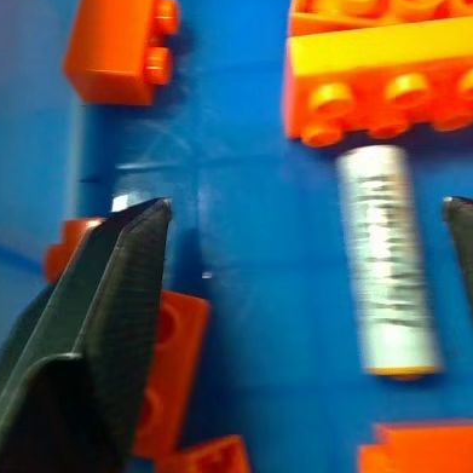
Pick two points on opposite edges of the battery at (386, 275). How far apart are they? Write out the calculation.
True span ~ 4.9 cm
Edge pixels: (364, 146), (404, 376)
Span in pixels = sqrt((404 - 364)**2 + (376 - 146)**2) = 233 px
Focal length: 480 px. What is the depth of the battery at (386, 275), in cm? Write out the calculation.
Depth = focal length * true span / span in pixels = 480 * 4.9 / 233 = 10.1 cm
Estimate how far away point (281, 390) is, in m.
0.10
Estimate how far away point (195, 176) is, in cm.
11.8
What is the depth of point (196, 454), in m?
0.09
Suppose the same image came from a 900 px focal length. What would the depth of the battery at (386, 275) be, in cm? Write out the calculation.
Depth = focal length * true span / span in pixels = 900 * 4.9 / 233 = 18.9 cm
